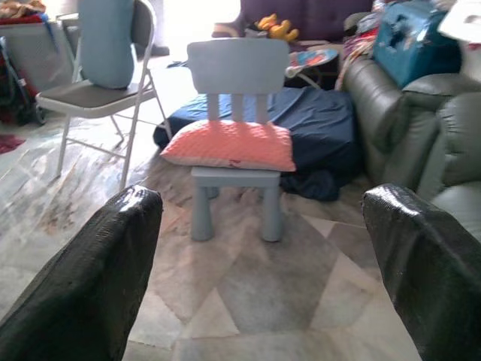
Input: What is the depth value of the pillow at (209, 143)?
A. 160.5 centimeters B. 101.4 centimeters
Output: B.
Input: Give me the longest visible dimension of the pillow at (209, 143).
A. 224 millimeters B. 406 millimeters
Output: B.
